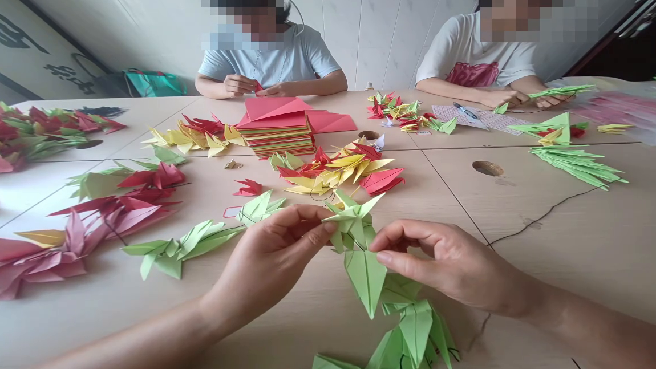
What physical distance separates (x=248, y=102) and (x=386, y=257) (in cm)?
46.2

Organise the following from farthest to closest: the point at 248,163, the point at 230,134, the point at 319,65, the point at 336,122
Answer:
1. the point at 319,65
2. the point at 336,122
3. the point at 230,134
4. the point at 248,163

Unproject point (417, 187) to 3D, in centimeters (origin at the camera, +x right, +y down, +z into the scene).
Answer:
(15.9, 0.6, 31.3)

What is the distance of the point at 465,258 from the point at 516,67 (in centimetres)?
104.1

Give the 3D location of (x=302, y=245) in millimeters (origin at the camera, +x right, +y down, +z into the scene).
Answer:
(-20, 64, 149)

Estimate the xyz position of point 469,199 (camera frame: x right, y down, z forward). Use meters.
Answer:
(0.234, 0.033, 0.289)

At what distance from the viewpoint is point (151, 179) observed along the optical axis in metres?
0.343

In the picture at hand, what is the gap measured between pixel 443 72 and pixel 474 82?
16.9 centimetres

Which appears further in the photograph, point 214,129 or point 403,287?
point 214,129

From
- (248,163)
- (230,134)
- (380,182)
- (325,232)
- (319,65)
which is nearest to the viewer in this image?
(325,232)

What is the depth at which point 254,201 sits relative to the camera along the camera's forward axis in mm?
272

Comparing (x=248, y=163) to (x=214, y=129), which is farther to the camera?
(x=214, y=129)

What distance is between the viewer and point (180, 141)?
1.444 feet

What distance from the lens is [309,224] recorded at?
0.614 feet

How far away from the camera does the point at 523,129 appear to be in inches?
17.13

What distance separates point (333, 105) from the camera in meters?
0.603

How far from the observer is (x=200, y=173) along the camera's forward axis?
1.238 feet

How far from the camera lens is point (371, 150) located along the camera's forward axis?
36.1 cm

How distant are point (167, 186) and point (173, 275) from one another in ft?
0.703

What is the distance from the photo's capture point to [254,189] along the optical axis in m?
0.314

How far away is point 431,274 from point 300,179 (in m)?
0.239

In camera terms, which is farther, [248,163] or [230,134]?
[230,134]

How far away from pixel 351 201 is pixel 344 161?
126 mm
